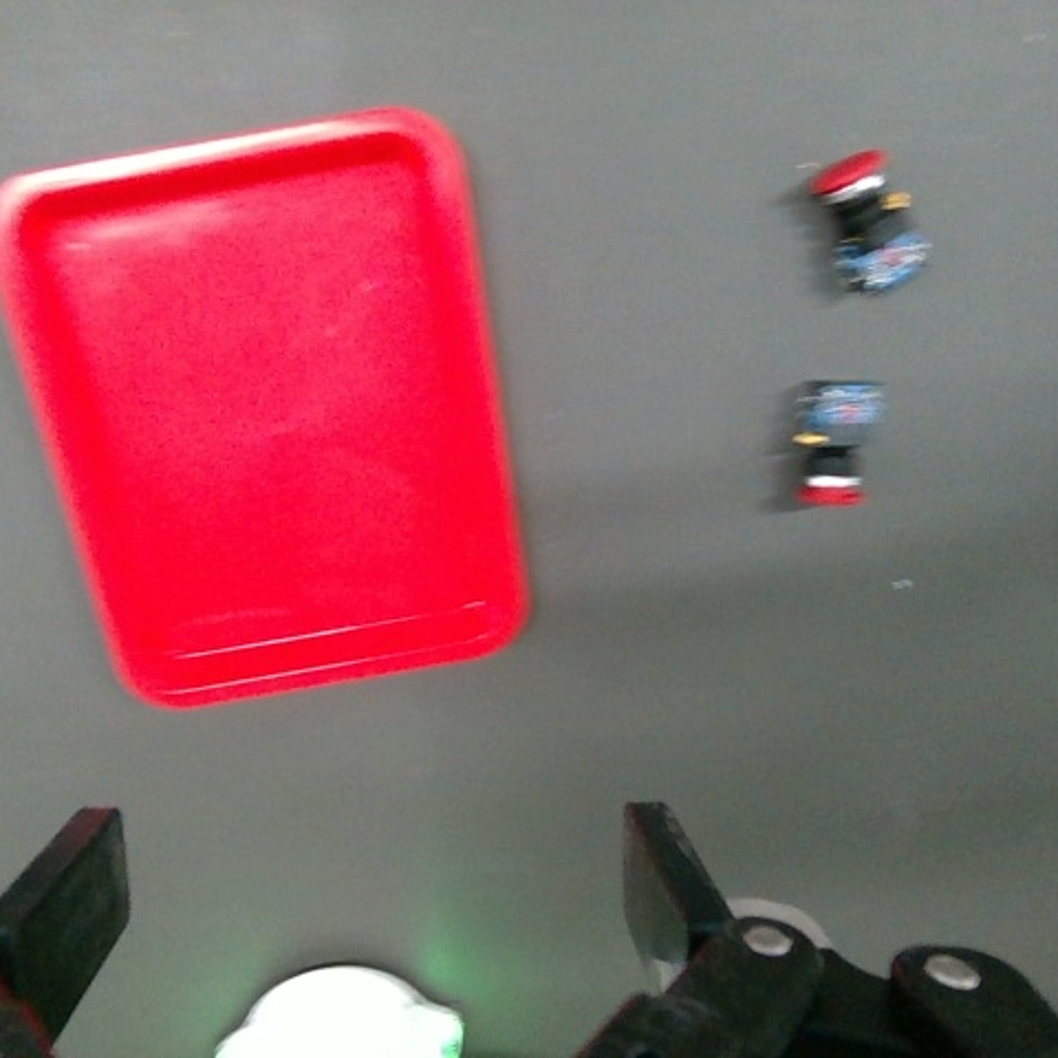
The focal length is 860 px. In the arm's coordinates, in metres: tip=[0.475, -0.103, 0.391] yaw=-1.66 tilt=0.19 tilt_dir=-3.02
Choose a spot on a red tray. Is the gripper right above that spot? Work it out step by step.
Red tray: at (245, 314)
Spot straight below the gripper: (389, 467)
Offset right in the image ≈ -0.084 m
Offset up in the image ≈ 0.098 m
Image right, in the arm's axes = (cos(yaw), sin(yaw)) = (cos(-1.66), sin(-1.66)) = (-0.089, -0.996)
Image up, in the arm's axes = (-sin(yaw), cos(yaw)) = (0.996, -0.089)
Move = offset right × image right + offset up × image up = -0.084 × (-0.089, -0.996) + 0.098 × (0.996, -0.089) = (0.105, 0.075) m
New position = tip + move = (0.475, -0.103) + (0.105, 0.075) = (0.580, -0.028) m
Distance to move = √(0.105² + 0.075²) = 0.129 m
Lined up (within 0.02 m)? 0.129 ≥ 0.02, so no
